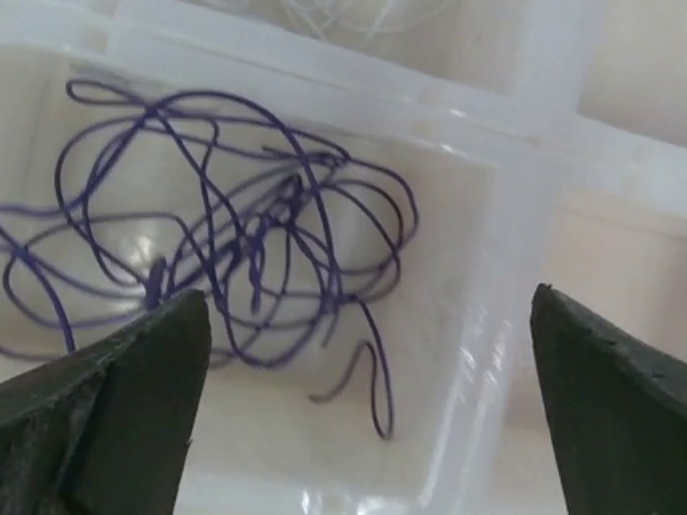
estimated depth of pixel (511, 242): 18.5 centimeters
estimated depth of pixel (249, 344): 25.2 centimeters
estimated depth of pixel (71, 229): 23.6 centimeters
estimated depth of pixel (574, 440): 11.5 centimeters
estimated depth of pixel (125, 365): 9.9 centimeters
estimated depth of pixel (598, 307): 27.8 centimeters
